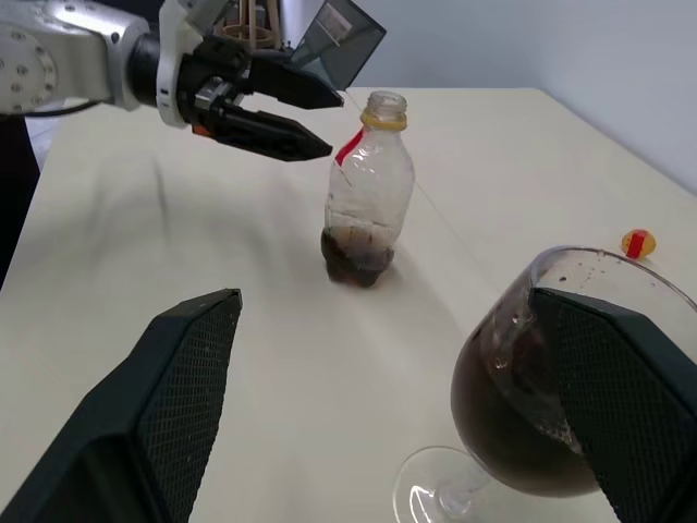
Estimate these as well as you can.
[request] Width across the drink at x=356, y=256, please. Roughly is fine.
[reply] Close to 57 mm.
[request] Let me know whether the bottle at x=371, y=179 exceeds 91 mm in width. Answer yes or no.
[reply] No
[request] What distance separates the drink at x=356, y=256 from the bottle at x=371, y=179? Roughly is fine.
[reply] Estimated: 69 mm.
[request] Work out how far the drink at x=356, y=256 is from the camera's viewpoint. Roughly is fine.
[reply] 343 mm.
